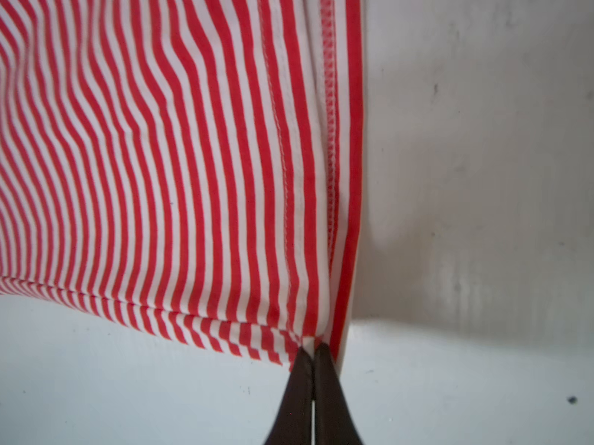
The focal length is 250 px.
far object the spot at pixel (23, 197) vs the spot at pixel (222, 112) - The spot at pixel (23, 197)
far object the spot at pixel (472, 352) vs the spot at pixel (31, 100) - The spot at pixel (31, 100)
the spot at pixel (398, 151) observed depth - 8.9 centimeters
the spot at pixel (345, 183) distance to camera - 9.6 centimeters
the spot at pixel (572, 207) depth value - 7.7 centimeters
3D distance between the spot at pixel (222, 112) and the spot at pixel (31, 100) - 11.1 centimeters
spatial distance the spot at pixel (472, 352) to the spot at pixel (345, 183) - 8.3 centimeters
